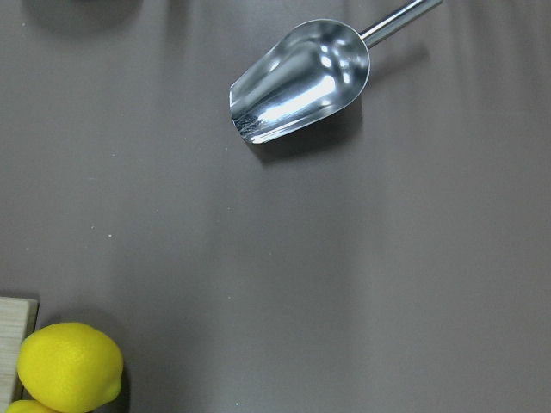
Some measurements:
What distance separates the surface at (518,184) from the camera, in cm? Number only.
42
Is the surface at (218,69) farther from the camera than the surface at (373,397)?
Yes
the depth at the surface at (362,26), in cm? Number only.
45
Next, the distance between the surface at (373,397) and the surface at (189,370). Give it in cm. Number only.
17
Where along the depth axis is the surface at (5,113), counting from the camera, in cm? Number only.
42
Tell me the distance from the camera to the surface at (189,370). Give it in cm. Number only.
37
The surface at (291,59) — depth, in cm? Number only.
41
